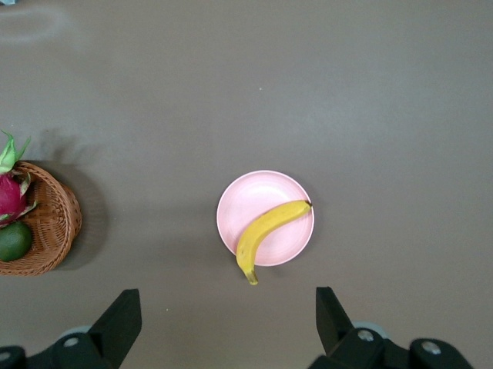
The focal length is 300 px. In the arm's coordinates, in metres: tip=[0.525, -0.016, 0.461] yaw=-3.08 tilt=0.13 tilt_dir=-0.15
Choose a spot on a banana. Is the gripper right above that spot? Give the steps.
Banana: pixel (280, 215)
Spot straight below the gripper: (269, 194)
Gap right in the image ≈ 0.022 m
Gap up in the image ≈ -0.038 m
Image right, in the arm's axes = (cos(yaw), sin(yaw)) = (cos(-3.08), sin(-3.08)) = (-0.998, -0.062)
Image up, in the arm's axes = (-sin(yaw), cos(yaw)) = (0.062, -0.998)
Move = gap right × image right + gap up × image up = 0.022 × (-0.998, -0.062) + (-0.038) × (0.062, -0.998) = (-0.024, 0.037) m
Target = tip + move = (0.525, -0.016) + (-0.024, 0.037) = (0.501, 0.021) m
Length of the move = √((-0.024)² + 0.037²) = 0.044 m
Lined up (within 0.02 m)? 0.044 ≥ 0.02, so no
